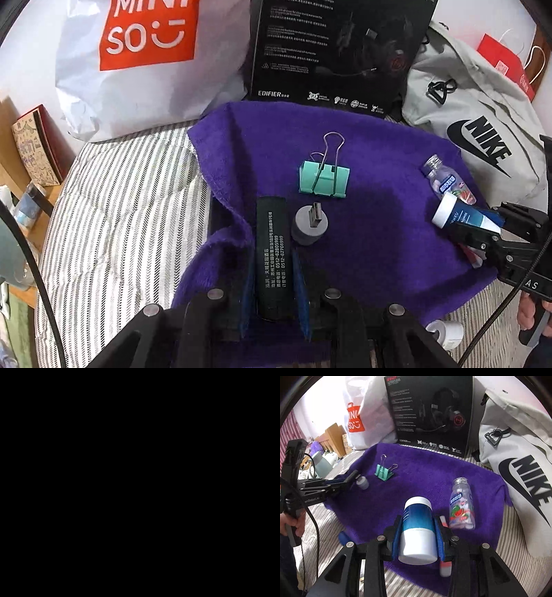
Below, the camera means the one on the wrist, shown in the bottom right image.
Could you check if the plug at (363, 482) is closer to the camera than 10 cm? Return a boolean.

False

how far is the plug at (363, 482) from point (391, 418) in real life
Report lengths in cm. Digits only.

20.4

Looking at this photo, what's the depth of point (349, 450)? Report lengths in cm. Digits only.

60.7

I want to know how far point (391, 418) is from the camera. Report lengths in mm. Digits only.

242

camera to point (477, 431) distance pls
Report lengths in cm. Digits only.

19.1

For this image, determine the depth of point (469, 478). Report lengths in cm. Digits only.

17.9

